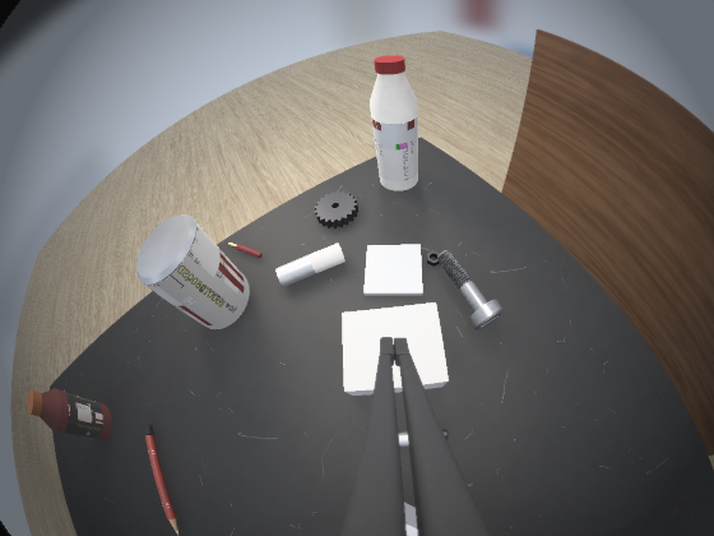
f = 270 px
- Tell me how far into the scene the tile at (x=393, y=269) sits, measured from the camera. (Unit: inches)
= 10.6
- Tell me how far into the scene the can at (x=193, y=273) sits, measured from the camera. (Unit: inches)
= 7.9
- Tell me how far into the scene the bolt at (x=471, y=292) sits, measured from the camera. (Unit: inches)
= 8.8
